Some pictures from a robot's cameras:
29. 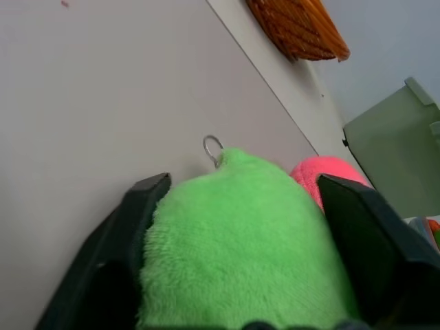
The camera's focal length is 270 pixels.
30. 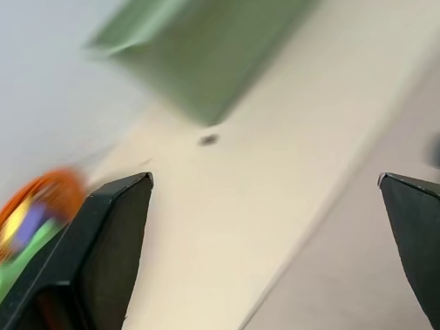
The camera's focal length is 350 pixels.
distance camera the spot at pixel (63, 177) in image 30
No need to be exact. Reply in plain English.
The depth of the spot at pixel (63, 177) in image 30 is 434 millimeters.
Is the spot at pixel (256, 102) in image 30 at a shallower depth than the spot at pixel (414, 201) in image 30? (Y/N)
N
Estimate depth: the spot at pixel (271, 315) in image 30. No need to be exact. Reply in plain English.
The photo places the spot at pixel (271, 315) in image 30 at a depth of 241 millimeters.
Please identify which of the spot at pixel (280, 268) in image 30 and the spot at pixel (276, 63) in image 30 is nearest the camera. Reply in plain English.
Comparing the spot at pixel (280, 268) in image 30 and the spot at pixel (276, 63) in image 30, the smaller distance from the camera belongs to the spot at pixel (280, 268) in image 30.
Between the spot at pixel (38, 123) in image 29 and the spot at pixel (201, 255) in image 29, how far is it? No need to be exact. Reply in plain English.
The 3D distance between the spot at pixel (201, 255) in image 29 and the spot at pixel (38, 123) in image 29 comes to 63 millimeters.
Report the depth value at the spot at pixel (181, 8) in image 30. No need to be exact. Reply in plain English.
The spot at pixel (181, 8) in image 30 sits 304 millimeters from the camera.
